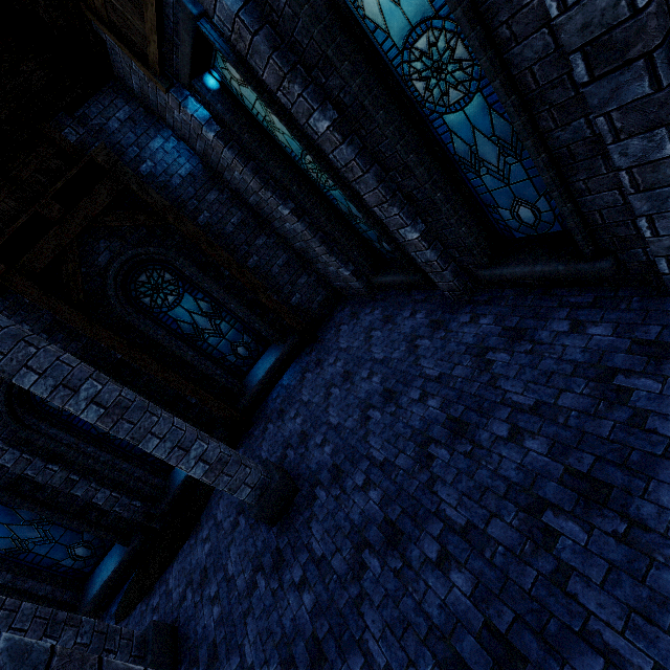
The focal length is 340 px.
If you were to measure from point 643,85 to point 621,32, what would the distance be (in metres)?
0.36

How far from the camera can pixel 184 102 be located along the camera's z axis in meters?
6.12

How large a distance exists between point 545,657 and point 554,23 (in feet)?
15.0

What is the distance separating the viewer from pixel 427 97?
3.68 metres

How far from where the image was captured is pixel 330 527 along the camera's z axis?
15.4 ft

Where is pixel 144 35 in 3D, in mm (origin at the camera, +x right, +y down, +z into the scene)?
(-2874, -4536, 5066)

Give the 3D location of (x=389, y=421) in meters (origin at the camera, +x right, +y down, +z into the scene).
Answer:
(0.85, 1.34, 5.18)

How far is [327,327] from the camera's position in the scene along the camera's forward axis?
30.5 ft

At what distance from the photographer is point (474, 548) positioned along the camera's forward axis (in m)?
3.25

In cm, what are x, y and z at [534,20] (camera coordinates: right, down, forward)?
(145, -228, 243)

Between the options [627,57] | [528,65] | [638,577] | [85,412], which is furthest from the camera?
[85,412]

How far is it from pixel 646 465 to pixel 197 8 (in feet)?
22.6

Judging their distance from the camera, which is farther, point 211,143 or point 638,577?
point 211,143

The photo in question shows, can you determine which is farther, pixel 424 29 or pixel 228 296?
pixel 228 296

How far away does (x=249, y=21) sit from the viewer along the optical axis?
373 cm

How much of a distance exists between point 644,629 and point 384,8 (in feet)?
17.7

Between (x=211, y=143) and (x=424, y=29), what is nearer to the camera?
(x=424, y=29)

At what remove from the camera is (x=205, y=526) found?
718 cm

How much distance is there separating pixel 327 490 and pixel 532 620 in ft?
10.1

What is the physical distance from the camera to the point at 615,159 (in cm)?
260

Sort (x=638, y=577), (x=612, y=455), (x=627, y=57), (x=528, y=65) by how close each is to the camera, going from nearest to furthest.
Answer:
(x=627, y=57), (x=638, y=577), (x=528, y=65), (x=612, y=455)

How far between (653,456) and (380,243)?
5.33 metres

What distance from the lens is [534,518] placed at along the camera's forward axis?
3.05 meters
